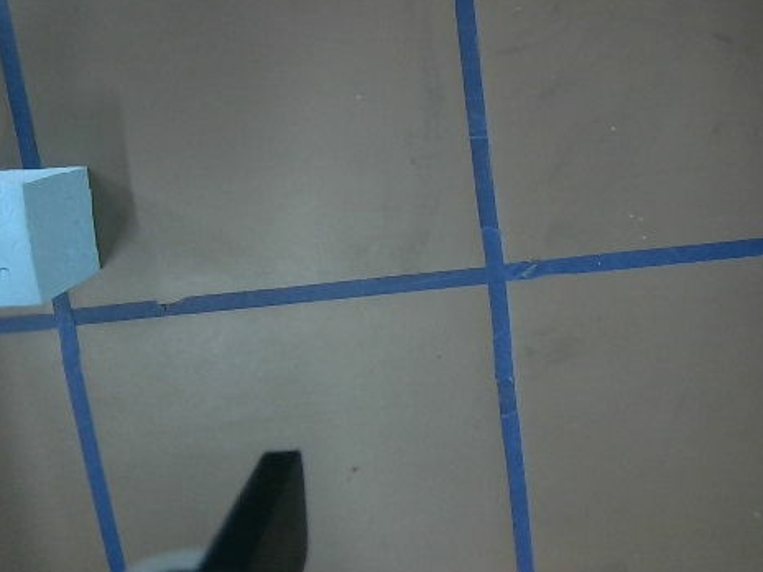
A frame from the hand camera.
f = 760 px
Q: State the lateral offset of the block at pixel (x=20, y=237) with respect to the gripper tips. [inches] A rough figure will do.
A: 9 inches left
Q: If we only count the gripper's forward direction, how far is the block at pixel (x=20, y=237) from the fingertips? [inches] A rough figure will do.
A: 8 inches
